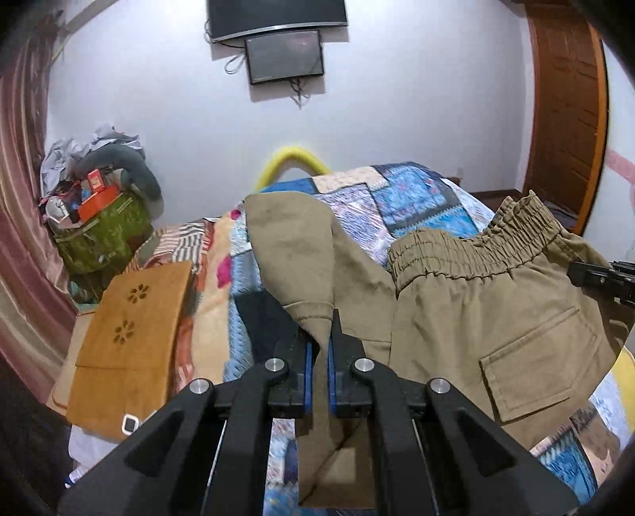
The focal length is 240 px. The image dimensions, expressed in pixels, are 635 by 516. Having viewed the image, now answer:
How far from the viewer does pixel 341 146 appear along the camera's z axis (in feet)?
4.532

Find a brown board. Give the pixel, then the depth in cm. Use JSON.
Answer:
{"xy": [131, 341], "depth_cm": 41.3}

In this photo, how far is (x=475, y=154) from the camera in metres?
1.547

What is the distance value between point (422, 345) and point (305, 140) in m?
1.416

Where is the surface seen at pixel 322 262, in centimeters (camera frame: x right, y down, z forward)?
(0.2, 0.3, 10.8)

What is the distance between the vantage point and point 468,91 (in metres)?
1.215

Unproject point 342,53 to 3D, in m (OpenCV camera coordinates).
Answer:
(0.136, -1.149, 1.024)

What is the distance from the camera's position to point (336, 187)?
70.6cm

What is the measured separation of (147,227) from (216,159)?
25.13 inches

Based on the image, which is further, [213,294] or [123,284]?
[123,284]

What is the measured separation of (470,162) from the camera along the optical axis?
158.5cm

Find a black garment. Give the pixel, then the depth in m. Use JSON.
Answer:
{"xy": [261, 322], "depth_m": 0.435}

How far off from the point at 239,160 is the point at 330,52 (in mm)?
846

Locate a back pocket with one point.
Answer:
[539, 364]

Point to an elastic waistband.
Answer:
(468,254)

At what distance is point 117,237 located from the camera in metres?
0.963

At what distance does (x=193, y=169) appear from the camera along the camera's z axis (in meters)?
1.278

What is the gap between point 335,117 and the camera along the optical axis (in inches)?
49.81

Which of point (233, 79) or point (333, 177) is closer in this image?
point (333, 177)

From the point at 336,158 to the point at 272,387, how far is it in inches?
59.38

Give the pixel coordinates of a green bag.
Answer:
(103, 234)

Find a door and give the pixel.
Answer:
(567, 118)

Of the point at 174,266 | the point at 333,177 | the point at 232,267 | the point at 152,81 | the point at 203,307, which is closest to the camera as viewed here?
the point at 203,307
